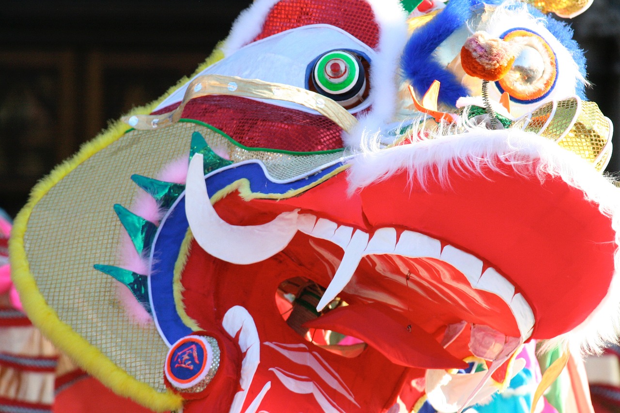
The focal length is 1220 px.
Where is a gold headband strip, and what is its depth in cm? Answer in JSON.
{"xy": [247, 91], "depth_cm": 154.4}
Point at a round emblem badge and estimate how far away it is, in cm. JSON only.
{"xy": [192, 362], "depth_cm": 140.8}
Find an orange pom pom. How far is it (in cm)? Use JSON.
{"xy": [487, 56], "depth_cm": 131.6}
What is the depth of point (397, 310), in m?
1.512
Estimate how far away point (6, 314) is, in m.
1.846
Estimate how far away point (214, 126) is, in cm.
155.9
